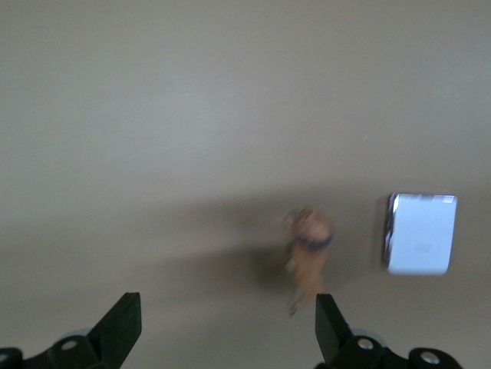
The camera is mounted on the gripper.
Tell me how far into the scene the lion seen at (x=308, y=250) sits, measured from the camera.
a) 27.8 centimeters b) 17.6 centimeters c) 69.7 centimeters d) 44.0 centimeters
a
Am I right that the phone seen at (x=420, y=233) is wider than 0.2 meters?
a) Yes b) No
b
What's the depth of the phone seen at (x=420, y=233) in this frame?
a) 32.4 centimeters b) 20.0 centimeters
a
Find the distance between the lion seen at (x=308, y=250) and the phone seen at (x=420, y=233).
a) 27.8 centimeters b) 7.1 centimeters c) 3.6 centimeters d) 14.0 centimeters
d
